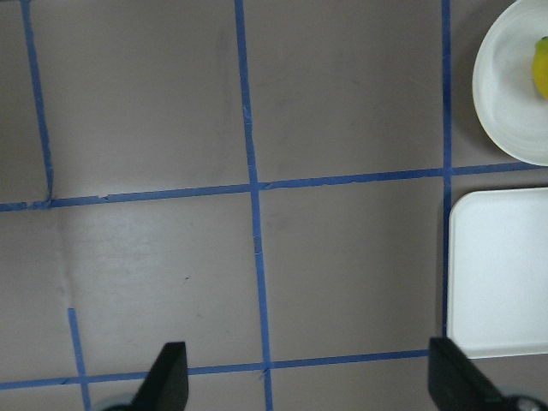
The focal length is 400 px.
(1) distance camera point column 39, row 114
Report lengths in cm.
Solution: ~47.2 cm.
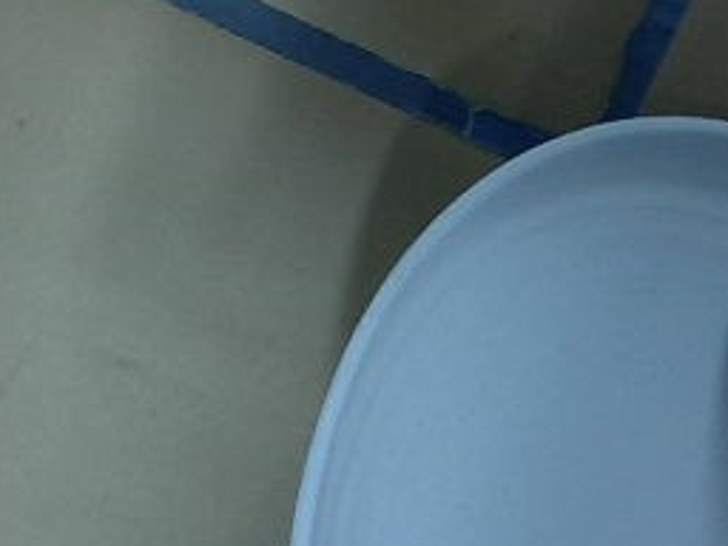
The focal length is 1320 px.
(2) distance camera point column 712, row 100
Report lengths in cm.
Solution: ~32.4 cm.
